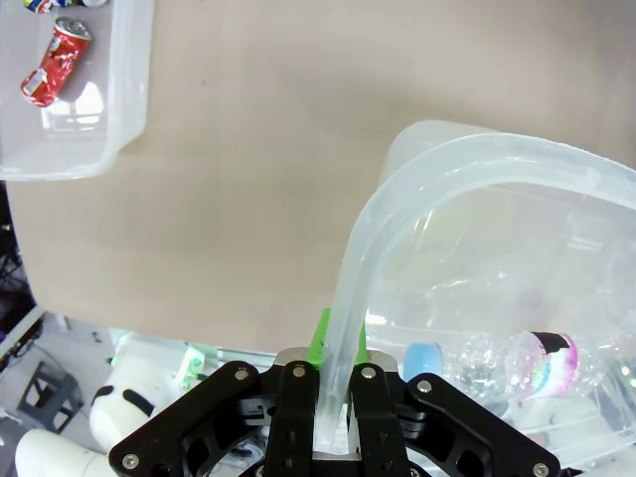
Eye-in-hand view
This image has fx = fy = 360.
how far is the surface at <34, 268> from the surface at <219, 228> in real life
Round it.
34 centimeters
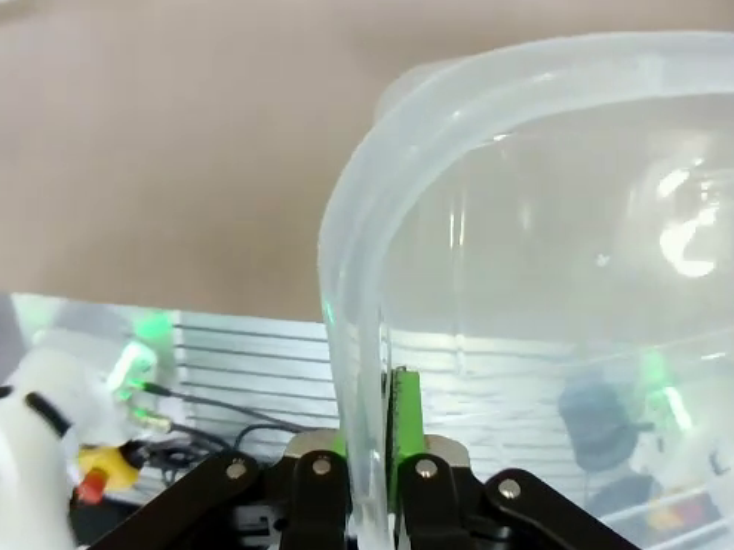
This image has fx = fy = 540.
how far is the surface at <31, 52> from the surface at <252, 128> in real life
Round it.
20 centimeters
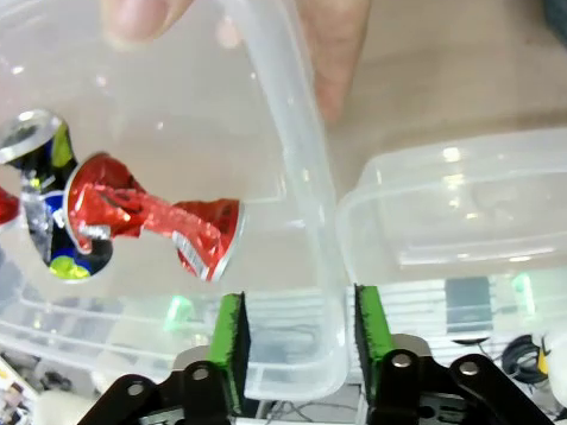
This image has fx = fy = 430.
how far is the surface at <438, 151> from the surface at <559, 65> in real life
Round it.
15 centimeters
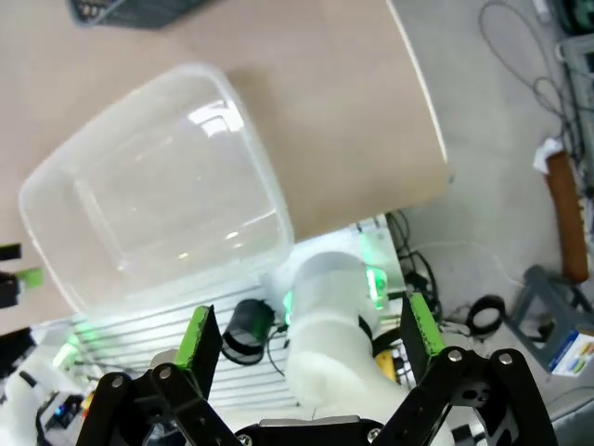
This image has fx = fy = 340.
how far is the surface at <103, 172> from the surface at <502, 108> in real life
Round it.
132 centimeters
